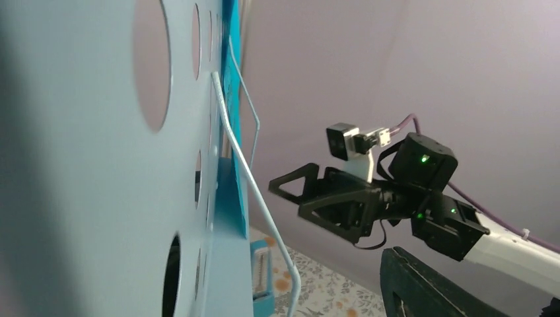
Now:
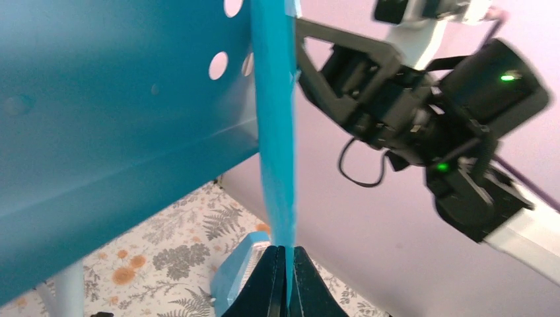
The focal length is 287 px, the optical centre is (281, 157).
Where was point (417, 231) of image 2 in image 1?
hidden
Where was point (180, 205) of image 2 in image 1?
hidden
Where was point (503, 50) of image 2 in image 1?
moved
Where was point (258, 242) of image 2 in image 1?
[258, 249]
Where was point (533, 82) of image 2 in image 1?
moved
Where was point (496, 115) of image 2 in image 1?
moved
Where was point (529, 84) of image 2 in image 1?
moved
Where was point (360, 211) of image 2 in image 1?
hidden
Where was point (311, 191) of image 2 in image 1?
hidden
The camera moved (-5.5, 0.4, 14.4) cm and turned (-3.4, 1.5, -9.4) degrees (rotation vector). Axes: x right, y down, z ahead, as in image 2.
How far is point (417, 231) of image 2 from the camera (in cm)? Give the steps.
Same point in image 1: hidden, so can't triangulate
Depth ≈ 67.9 cm
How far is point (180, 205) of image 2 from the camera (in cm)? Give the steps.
Same point in image 1: hidden, so can't triangulate
Depth ≈ 79.6 cm
